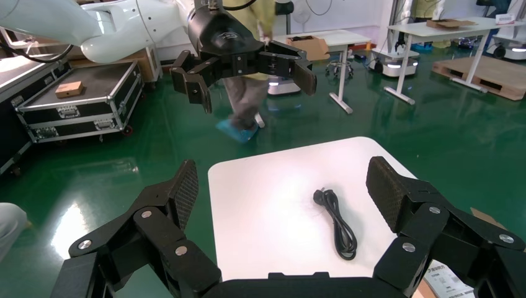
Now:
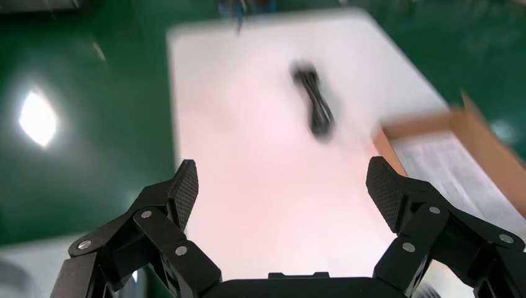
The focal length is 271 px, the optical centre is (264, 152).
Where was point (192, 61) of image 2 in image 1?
[227, 190]
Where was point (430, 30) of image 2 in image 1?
[433, 134]
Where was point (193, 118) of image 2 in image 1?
[230, 245]
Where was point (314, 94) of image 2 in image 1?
[336, 217]
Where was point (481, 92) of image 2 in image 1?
[499, 188]
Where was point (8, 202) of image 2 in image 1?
out of view
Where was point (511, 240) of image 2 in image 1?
on the gripper
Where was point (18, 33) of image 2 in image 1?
[72, 160]
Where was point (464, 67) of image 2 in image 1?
[475, 165]
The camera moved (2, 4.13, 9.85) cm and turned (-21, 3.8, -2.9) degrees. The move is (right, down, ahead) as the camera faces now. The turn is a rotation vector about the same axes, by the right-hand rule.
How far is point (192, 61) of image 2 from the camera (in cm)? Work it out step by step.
Match in image 1: (227, 190)
Lens distortion: small
Corrected for the turn = (227, 190) rotated by (21, -3.8, 2.9) degrees = (208, 87)
Shift in y = 87 - 61 = 26 px
Pixels from centre = 87 - 152 = -65 px
Depth = (focal length * move down - pixels from centre * move ahead) / shift = (271 * 4.13 - (-65) * 9.85) / 26 = (1119.23 - (-640.25)) / 26 = 1759.48 / 26 = 67.7 cm
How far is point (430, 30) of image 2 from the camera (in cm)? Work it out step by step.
Match in image 1: (433, 134)
Lens distortion: small
Corrected for the turn = (433, 134) rotated by (21, -3.8, 2.9) degrees = (426, 39)
Shift in y = 39 - 30 = 9 px, too small to triangulate
Depth by eye ~ 226.9 cm
